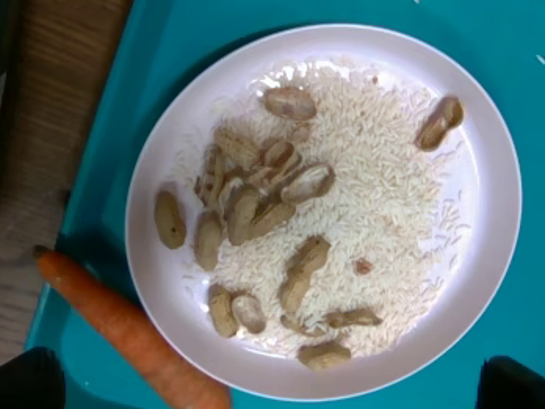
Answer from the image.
* **TCP approach distance the carrot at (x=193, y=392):** 0.107 m
* **L/R of the carrot w.r.t. gripper:** Left
* **gripper advance to level with the white bowl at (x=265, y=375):** 0.124 m
